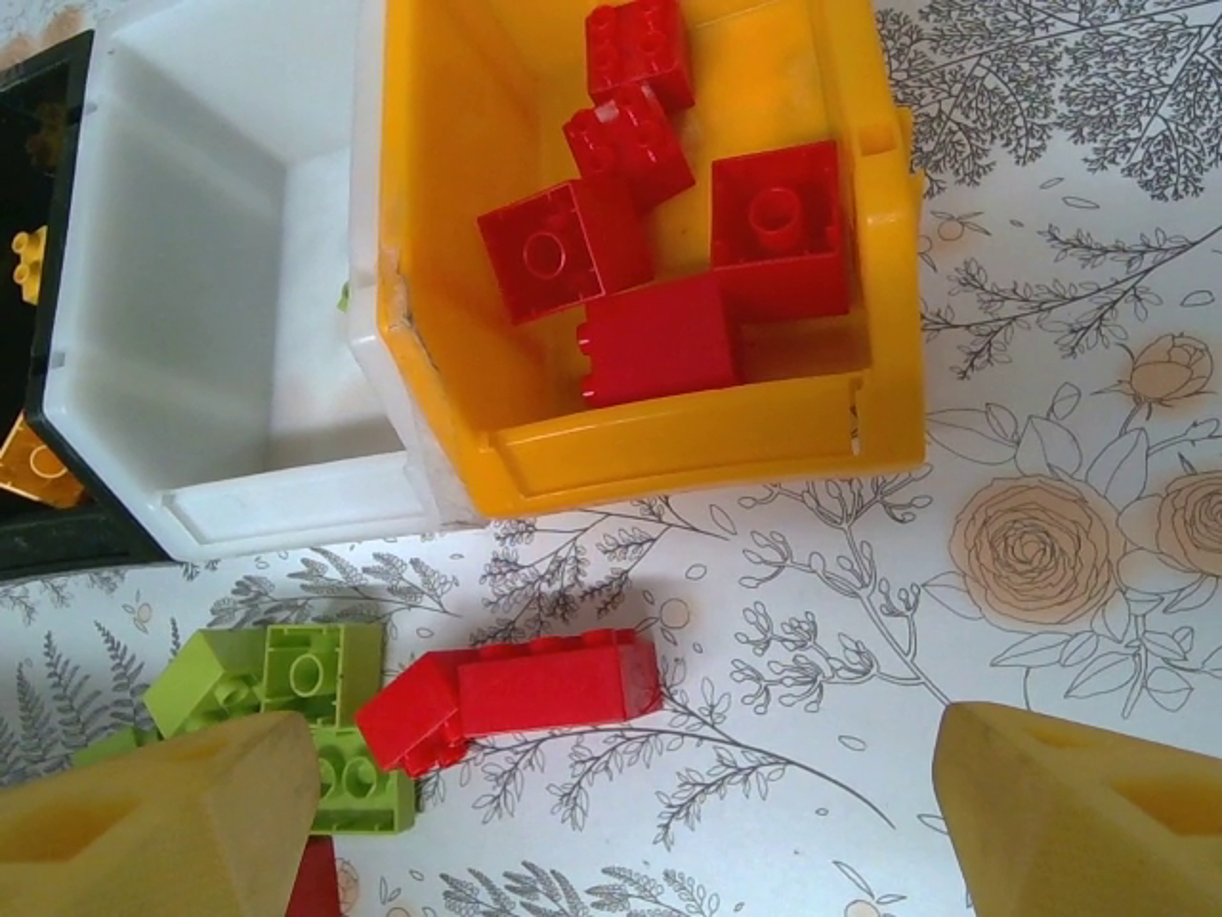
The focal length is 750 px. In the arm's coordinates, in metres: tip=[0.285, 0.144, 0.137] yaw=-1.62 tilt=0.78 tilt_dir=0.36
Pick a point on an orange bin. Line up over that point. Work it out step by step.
Orange bin: pixel (485, 75)
Where the gripper would land: (788, 695)
Error right in the image ≈ -0.070 m
Error up in the image ≈ 0.185 m
Image right, in the arm's axes = (cos(yaw), sin(yaw)) = (cos(-1.62), sin(-1.62)) = (-0.049, -0.999)
Image up, in the arm's axes = (-sin(yaw), cos(yaw)) = (0.999, -0.049)
Move = error right × image right + error up × image up = -0.070 × (-0.049, -0.999) + 0.185 × (0.999, -0.049) = (0.188, 0.061) m
Goal = tip + move = (0.285, 0.144) + (0.188, 0.061) = (0.473, 0.205) m
Length of the move = √(0.188² + 0.061²) = 0.198 m
Lined up already (within 0.02 m)? 0.198 ≥ 0.02, so no
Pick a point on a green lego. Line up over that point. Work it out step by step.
Green lego: pixel (210, 686)
Where the gripper would land: (788, 695)
Error right in the image ≈ -0.175 m
Error up in the image ≈ 0.002 m
Image right, in the arm's axes = (cos(yaw), sin(yaw)) = (cos(-1.62), sin(-1.62)) = (-0.049, -0.999)
Image up, in the arm's axes = (-sin(yaw), cos(yaw)) = (0.999, -0.049)
Move = error right × image right + error up × image up = -0.175 × (-0.049, -0.999) + 0.002 × (0.999, -0.049) = (0.011, 0.175) m
Goal = tip + move = (0.285, 0.144) + (0.011, 0.175) = (0.296, 0.319) m
Length of the move = √(0.011² + 0.175²) = 0.175 m
Lined up already (within 0.02 m)? 0.175 ≥ 0.02, so no
